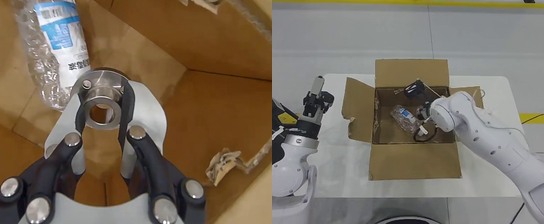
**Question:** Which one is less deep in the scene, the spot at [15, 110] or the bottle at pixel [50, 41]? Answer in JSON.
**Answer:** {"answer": "bottle at pixel [50, 41]"}

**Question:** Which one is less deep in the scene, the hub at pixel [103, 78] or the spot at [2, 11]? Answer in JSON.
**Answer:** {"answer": "hub at pixel [103, 78]"}

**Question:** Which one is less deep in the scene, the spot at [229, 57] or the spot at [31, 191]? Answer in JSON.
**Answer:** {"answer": "spot at [31, 191]"}

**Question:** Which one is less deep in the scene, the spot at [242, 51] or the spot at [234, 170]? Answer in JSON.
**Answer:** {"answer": "spot at [242, 51]"}

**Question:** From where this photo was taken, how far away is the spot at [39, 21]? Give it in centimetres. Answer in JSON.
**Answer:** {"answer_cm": 15.5}

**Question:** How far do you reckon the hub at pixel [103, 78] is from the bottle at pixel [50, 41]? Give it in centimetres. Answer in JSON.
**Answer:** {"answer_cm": 9.6}

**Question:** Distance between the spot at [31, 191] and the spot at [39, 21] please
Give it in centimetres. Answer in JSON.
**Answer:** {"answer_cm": 16.5}

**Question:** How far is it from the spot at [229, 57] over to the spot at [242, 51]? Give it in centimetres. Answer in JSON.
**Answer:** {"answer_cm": 2.2}

